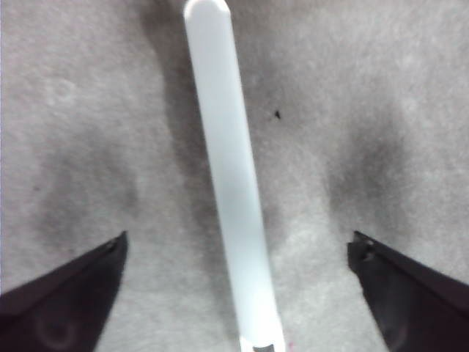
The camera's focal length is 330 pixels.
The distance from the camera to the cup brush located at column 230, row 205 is 15.1 cm.
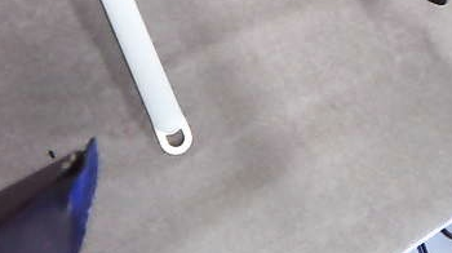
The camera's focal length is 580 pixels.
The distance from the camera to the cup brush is 36.3 cm.
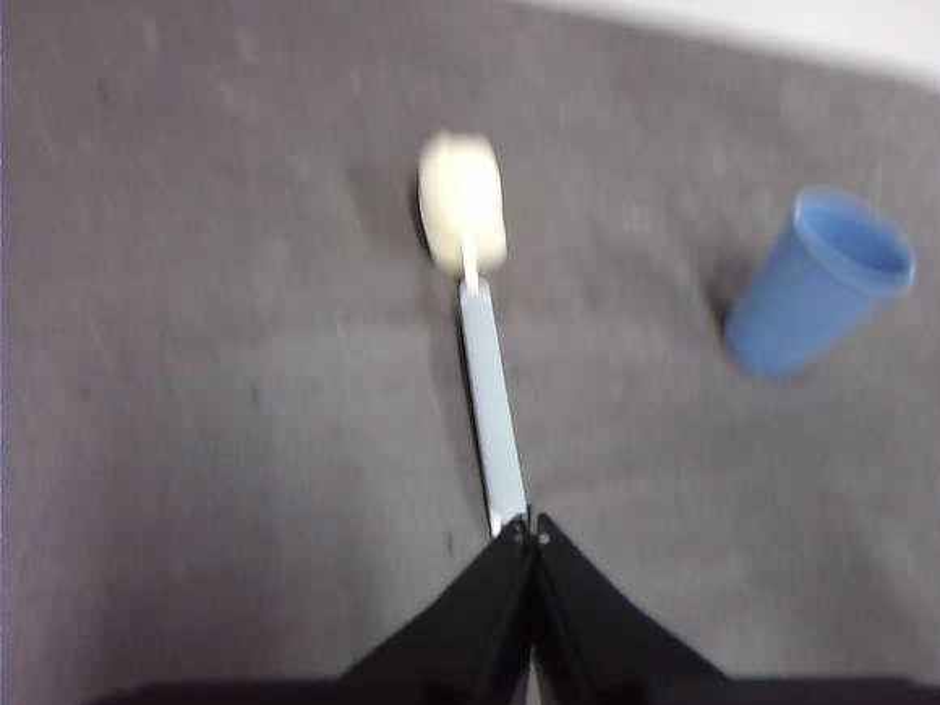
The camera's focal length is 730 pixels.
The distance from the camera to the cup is 44.4 cm.
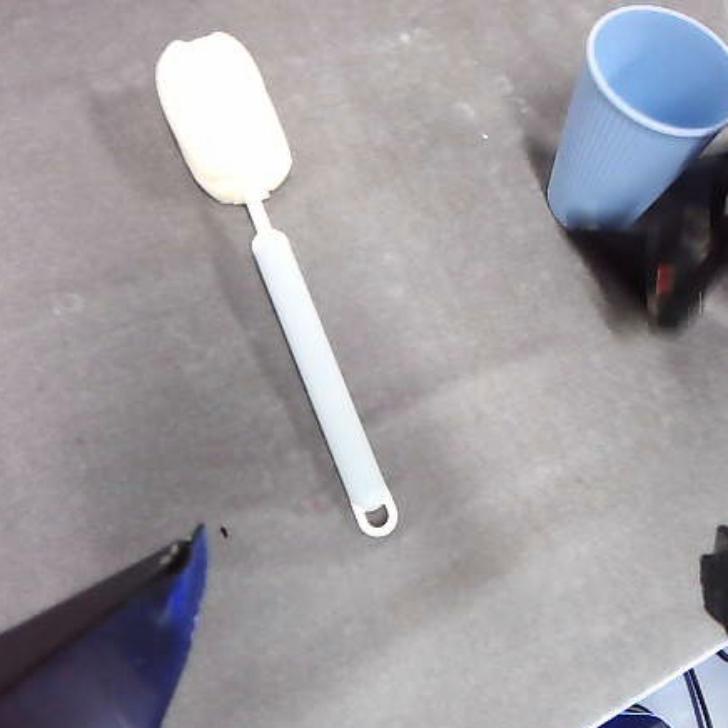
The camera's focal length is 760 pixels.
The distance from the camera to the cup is 36.6 cm.
